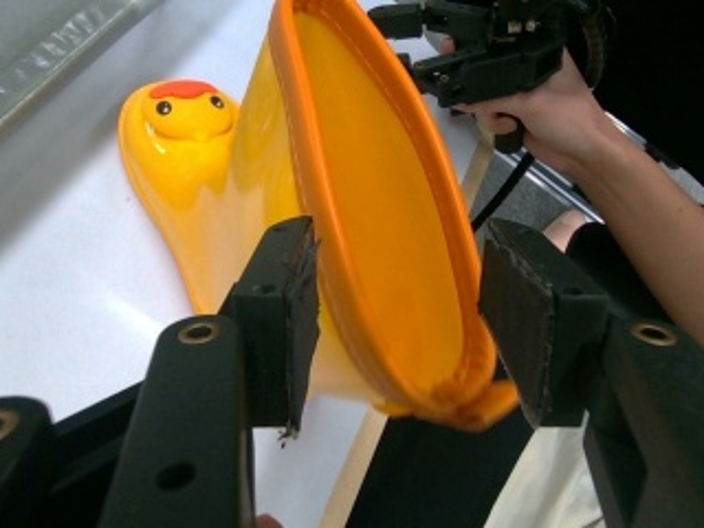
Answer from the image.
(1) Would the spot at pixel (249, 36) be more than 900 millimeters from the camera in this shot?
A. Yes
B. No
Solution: B
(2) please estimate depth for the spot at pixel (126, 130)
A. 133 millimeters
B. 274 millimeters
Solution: B
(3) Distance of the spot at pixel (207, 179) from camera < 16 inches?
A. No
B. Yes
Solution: B
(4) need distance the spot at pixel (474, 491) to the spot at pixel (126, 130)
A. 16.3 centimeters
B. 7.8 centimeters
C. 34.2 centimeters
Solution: C
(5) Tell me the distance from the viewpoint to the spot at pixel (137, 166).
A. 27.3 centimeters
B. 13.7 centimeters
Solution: A
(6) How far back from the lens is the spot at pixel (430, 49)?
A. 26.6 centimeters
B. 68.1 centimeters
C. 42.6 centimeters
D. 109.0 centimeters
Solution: C
